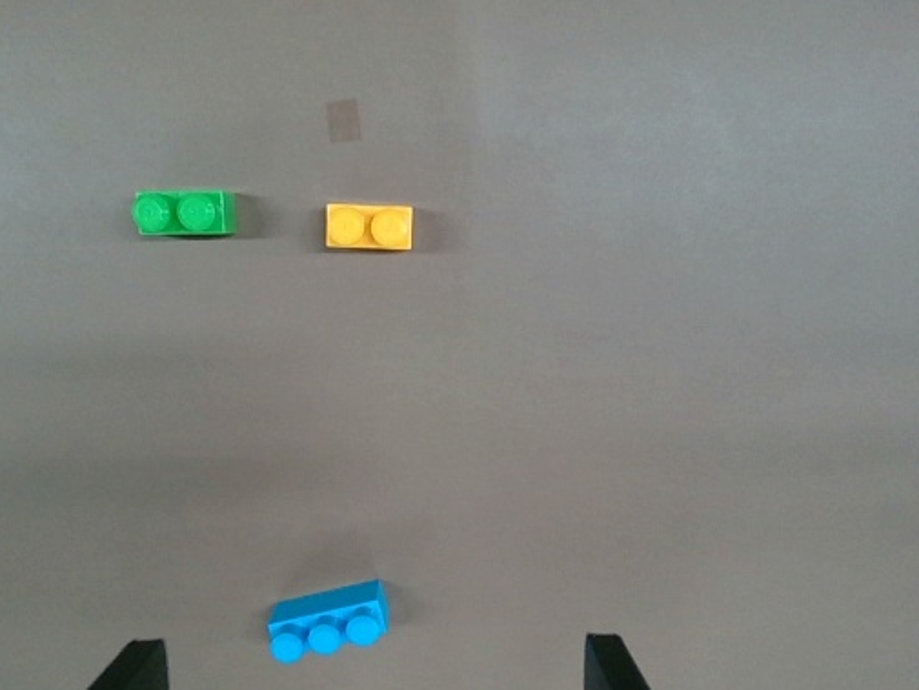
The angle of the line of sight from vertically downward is 10°.
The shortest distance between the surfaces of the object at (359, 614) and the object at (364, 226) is 28.1 cm.
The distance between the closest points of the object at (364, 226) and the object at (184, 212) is 7.1 cm.
